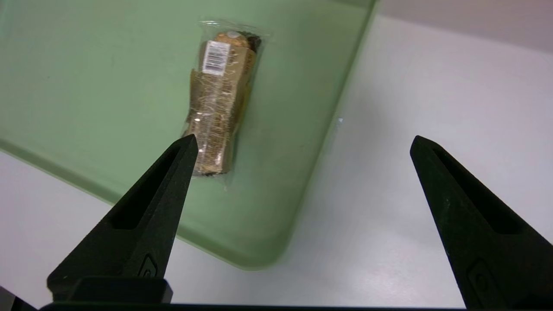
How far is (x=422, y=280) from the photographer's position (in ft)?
0.677

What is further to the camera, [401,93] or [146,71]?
[146,71]

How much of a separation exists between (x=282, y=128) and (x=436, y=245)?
14.7cm

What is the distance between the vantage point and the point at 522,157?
0.640ft

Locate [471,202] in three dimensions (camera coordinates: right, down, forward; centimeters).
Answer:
(5.6, 1.3, 8.0)

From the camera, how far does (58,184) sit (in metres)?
0.281

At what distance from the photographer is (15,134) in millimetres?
294

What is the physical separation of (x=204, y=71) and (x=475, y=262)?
19.9 cm

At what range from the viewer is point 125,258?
63 mm

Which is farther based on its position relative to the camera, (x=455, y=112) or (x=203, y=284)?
(x=203, y=284)

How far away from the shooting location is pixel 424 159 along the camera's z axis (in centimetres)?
10.6

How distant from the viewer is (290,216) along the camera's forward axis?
229 millimetres

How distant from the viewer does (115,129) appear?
0.267 m

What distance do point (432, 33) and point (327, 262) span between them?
19.4 centimetres

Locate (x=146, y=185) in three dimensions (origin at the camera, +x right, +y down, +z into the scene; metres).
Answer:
(-0.041, 0.009, 0.086)

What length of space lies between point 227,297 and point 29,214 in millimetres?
229

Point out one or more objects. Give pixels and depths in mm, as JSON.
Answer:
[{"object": "tray", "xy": [87, 87], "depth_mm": 276}, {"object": "snack bar", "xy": [220, 103], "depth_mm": 211}]

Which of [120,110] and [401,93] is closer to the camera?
[401,93]
